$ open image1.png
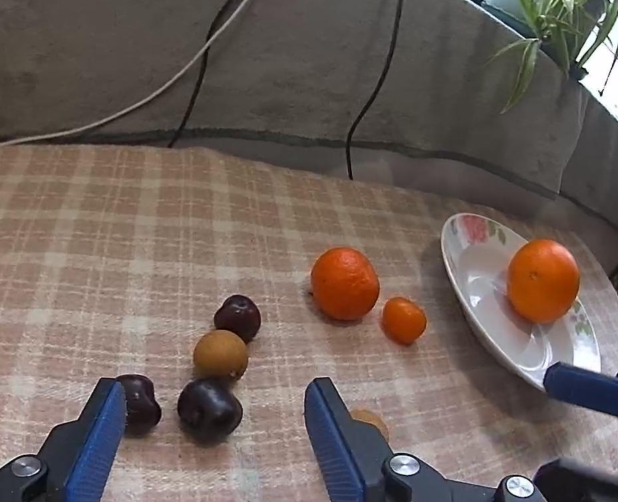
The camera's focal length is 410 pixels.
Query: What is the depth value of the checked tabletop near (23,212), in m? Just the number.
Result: 0.203
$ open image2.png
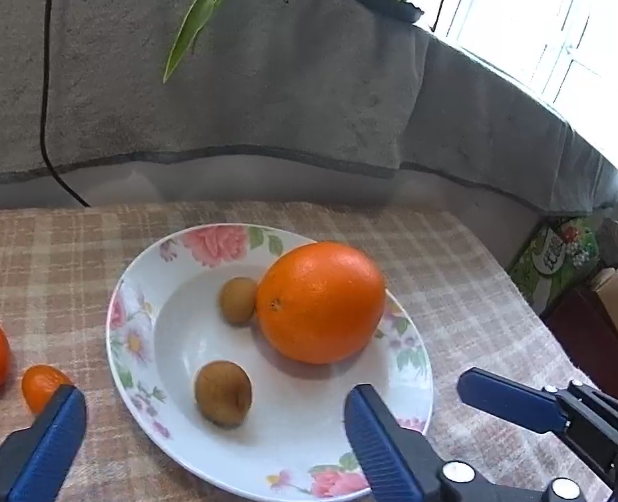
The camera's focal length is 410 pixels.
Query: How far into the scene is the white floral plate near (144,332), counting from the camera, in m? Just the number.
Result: 0.184
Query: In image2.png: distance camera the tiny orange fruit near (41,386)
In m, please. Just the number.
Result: 0.142
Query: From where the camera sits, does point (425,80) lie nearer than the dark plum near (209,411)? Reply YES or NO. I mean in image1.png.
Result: NO.
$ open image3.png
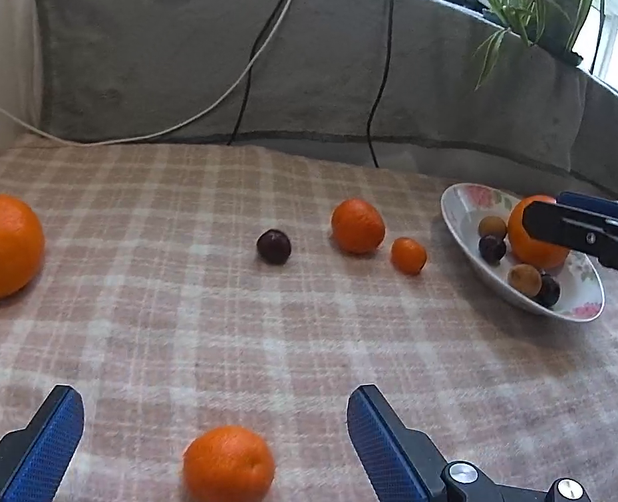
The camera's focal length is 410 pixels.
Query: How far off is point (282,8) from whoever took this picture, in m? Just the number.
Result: 0.341
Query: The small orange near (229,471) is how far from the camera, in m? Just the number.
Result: 0.133
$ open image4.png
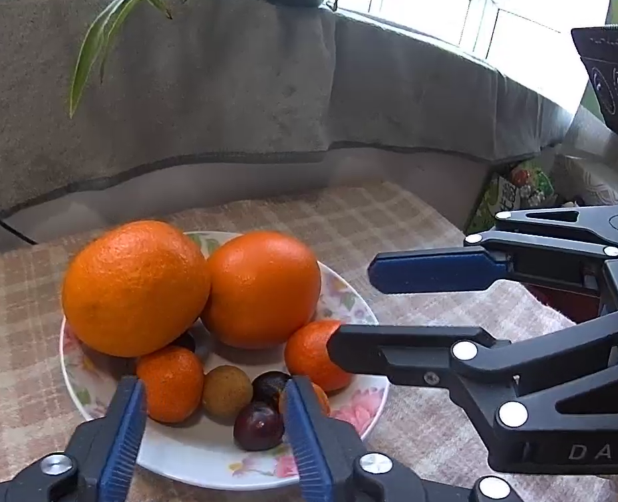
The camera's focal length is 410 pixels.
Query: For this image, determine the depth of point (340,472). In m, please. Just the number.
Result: 0.075
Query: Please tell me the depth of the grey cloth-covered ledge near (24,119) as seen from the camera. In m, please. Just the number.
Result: 0.229
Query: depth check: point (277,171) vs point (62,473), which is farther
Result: point (277,171)
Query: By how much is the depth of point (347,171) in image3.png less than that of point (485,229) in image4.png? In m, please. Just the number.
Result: 0.395
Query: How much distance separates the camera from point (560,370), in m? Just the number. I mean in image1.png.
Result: 0.174
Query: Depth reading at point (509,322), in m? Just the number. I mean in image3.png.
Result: 0.289
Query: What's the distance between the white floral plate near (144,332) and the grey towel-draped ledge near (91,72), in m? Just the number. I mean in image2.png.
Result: 0.184
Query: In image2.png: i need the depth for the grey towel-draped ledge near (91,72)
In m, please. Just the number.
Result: 0.233
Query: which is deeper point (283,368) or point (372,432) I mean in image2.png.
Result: point (283,368)
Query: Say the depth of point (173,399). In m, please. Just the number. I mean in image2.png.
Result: 0.167
